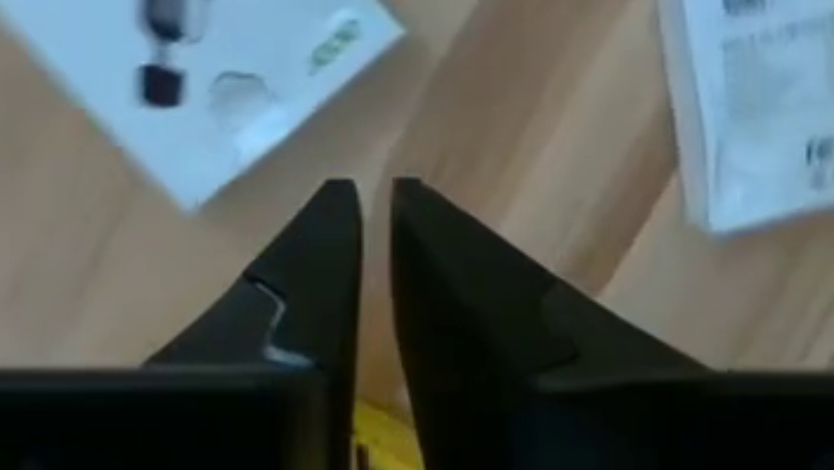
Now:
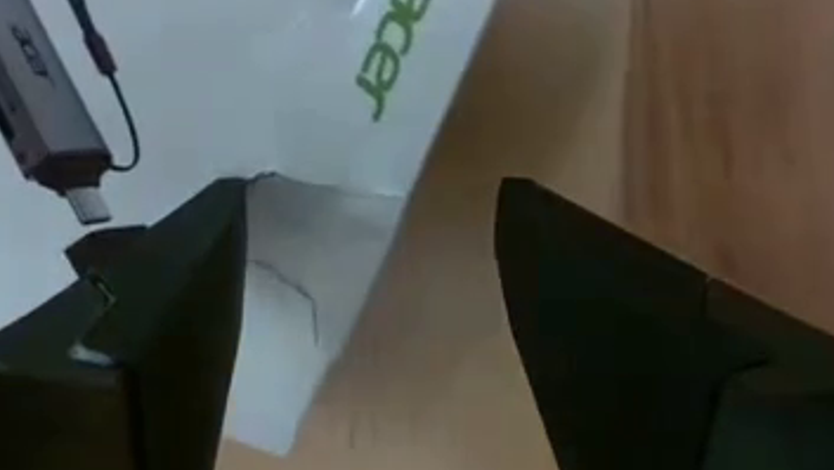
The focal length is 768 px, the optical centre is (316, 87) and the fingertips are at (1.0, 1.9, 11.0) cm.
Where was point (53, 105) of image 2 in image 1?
out of view
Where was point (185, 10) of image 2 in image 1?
out of view
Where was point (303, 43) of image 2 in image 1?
[297, 27]
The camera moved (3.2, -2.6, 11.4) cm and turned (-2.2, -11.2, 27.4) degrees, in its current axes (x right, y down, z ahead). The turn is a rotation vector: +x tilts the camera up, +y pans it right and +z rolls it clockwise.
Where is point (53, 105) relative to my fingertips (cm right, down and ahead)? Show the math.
Same point in image 1: out of view, so can't triangulate
Depth ≈ 10.7 cm
Right of the camera = (x - centre x) × depth / focal length = (53 - 316) × 10.7 / 768 = -3.7 cm
Down from the camera = (y - centre y) × depth / focal length = (105 - 87) × 10.7 / 768 = 0.3 cm
Offset = (right, down, depth) - fingertips = (-3.7, 0.3, 10.7) - (1.0, 1.9, 11.0) = (-4.7, -1.6, -0.3) cm
Would the fingertips close on that exact spot? maybe
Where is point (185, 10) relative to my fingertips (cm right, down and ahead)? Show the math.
Same point in image 1: out of view, so can't triangulate
Depth ≈ 10.4 cm
Right of the camera = (x - centre x) × depth / focal length = (185 - 316) × 10.4 / 768 = -1.8 cm
Down from the camera = (y - centre y) × depth / focal length = (10 - 87) × 10.4 / 768 = -1.0 cm
Offset = (right, down, depth) - fingertips = (-1.8, -1.0, 10.4) - (1.0, 1.9, 11.0) = (-2.8, -2.9, -0.6) cm
Would the fingertips close on that exact spot? no
